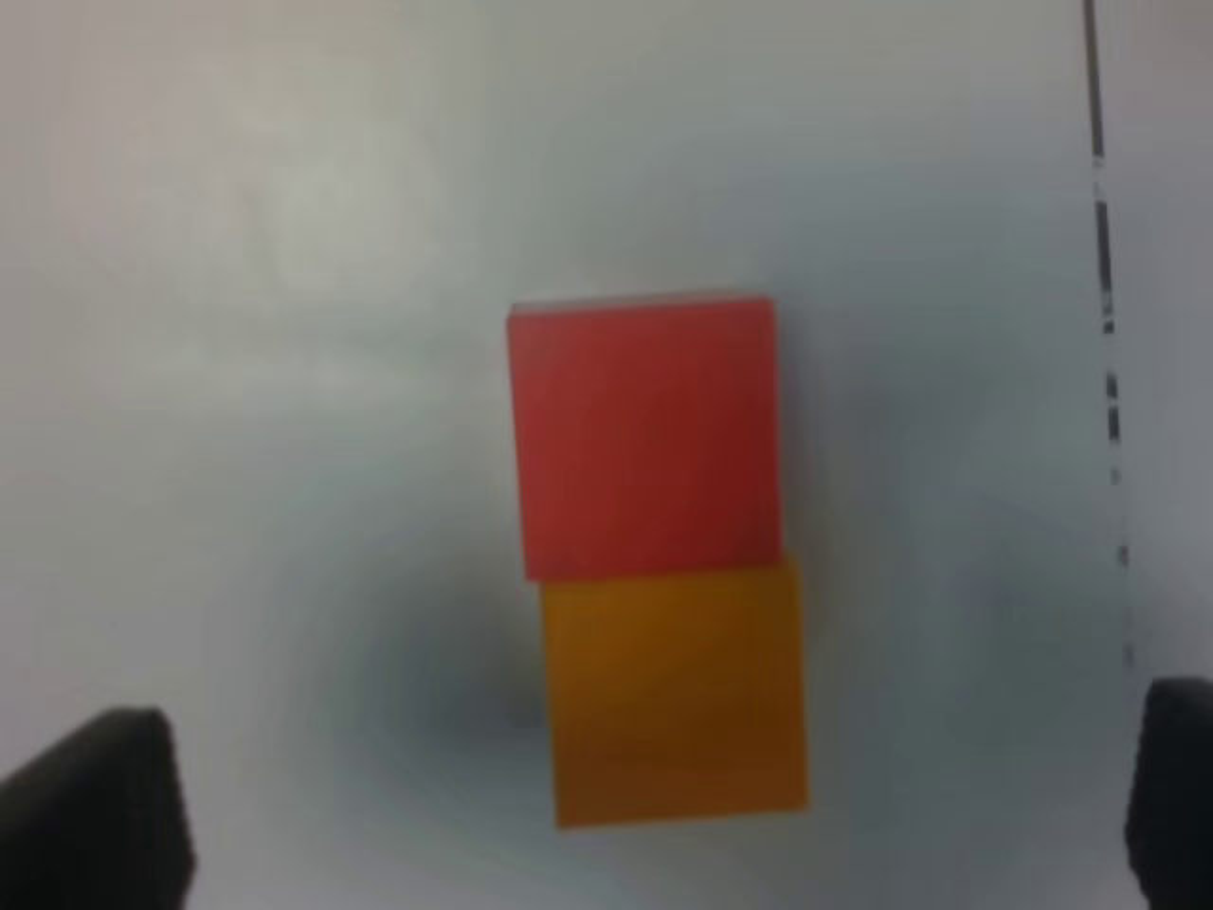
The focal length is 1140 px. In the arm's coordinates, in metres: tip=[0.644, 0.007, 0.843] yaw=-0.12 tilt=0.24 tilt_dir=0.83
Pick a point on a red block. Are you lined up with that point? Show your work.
Red block: pixel (647, 425)
Going straight down, the gripper lands at: (582, 597)
Gap right in the picture ~ 0.011 m
Gap up in the picture ~ 0.025 m
Picture right, in the arm's axes = (cos(yaw), sin(yaw)) = (cos(-0.12), sin(-0.12)) = (0.993, -0.120)
Picture up, in the arm's axes = (-sin(yaw), cos(yaw)) = (0.120, 0.993)
Move = gap right * picture right + gap up * picture up = 0.011 * (0.993, -0.120) + 0.025 * (0.120, 0.993) = (0.014, 0.024) m
New position = tip + move = (0.644, 0.007) + (0.014, 0.024) = (0.658, 0.031) m
Length of the move = sqrt(0.014**2 + 0.024**2) = 0.028 m
Lined up (within 0.02 m)? 0.028 >= 0.02, so no
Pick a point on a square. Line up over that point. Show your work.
Square: pixel (675, 691)
Going straight down, the gripper lands at: (582, 597)
Gap right in the picture ~ 0.014 m
Gap up in the picture ~ -0.014 m
Picture right, in the arm's axes = (cos(yaw), sin(yaw)) = (cos(-0.12), sin(-0.12)) = (0.993, -0.120)
Picture up, in the arm's axes = (-sin(yaw), cos(yaw)) = (0.120, 0.993)
Move = gap right * picture right + gap up * picture up = 0.014 * (0.993, -0.120) + (-0.014) * (0.120, 0.993) = (0.012, -0.016) m
New position = tip + move = (0.644, 0.007) + (0.012, -0.016) = (0.656, -0.009) m
Length of the move = sqrt(0.012**2 + (-0.016)**2) = 0.02000 m
Lined up before moving (within 0.02 m)? 0.02000 >= 0.02, so no
